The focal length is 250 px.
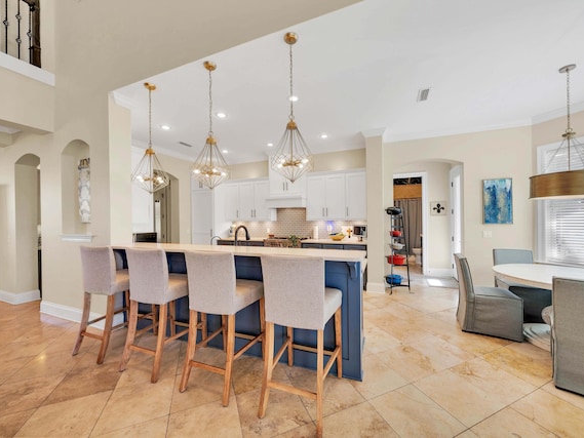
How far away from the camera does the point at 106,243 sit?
10.3ft

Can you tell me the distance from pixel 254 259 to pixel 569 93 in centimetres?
446

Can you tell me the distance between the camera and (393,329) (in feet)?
9.64

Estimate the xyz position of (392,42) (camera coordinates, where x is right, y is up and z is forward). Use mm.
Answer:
(939, 1637, 2266)

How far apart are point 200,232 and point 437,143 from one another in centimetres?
556

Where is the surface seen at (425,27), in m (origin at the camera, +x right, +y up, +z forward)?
(1.15, 1.65, 2.08)

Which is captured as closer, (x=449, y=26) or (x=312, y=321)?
(x=312, y=321)

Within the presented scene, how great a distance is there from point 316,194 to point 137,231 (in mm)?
3337

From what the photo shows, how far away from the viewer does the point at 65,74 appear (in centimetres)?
345

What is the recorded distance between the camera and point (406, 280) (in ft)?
17.1

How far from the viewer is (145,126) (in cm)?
434

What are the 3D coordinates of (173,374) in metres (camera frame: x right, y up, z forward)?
(-1.01, -1.34, 2.19)

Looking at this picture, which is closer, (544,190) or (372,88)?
(544,190)

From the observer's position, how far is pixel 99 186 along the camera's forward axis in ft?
10.5

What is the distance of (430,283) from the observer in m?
4.97

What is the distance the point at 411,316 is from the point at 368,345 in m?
1.08

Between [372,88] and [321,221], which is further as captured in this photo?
[321,221]

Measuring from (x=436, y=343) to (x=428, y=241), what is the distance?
3764 mm

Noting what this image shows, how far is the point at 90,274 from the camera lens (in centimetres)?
252

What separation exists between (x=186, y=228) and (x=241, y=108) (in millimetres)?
3747

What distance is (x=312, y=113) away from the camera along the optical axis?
3765mm

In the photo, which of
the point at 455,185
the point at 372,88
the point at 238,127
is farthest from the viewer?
the point at 455,185

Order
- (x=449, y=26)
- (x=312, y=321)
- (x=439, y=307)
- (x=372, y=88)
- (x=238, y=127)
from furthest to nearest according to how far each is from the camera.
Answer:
(x=238, y=127), (x=439, y=307), (x=372, y=88), (x=449, y=26), (x=312, y=321)
